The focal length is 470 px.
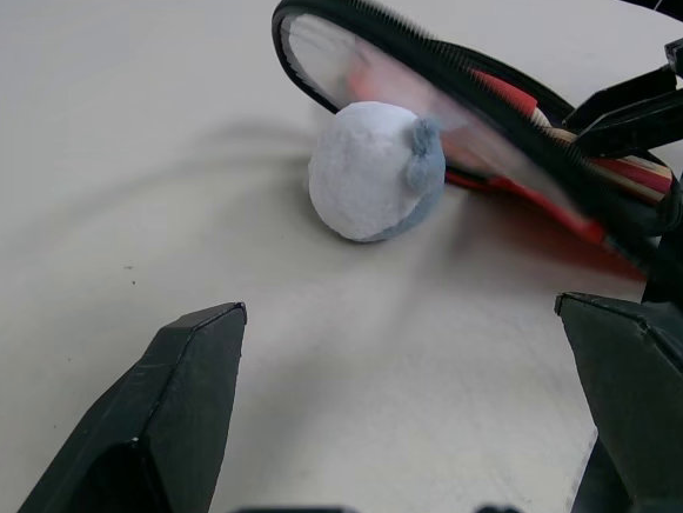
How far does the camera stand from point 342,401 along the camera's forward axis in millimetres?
179

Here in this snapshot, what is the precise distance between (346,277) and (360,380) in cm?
5.2

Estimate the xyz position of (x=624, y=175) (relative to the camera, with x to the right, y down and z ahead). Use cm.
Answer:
(13.9, -4.0, 22.4)

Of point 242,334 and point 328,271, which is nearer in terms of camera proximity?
point 242,334

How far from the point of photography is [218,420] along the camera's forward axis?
84mm

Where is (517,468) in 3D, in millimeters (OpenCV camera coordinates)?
(67, 80, 172)

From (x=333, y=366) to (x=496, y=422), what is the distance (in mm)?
69

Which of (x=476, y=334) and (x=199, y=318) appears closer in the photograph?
(x=199, y=318)

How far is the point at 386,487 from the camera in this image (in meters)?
0.16

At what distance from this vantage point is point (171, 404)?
0.215ft

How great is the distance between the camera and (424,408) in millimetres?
182

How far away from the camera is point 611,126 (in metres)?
0.22

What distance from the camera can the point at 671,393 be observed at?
0.06m

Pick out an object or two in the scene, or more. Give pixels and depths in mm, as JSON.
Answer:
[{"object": "whitish fuzzy ball", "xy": [369, 170], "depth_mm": 196}]

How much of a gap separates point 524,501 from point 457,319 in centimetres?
7.8

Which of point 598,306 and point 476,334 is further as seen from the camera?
point 476,334

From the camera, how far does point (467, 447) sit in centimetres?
17.5

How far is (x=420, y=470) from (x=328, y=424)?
1.46 inches
